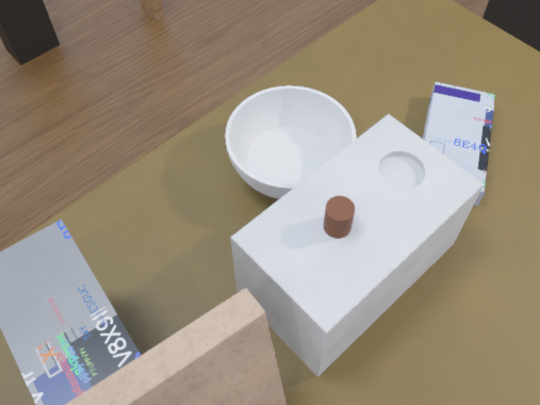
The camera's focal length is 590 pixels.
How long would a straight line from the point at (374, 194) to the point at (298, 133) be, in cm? 13cm.
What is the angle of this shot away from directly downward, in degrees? 32 degrees.
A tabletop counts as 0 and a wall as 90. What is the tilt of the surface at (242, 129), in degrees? 69 degrees.
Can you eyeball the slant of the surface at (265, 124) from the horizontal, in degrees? 58 degrees.
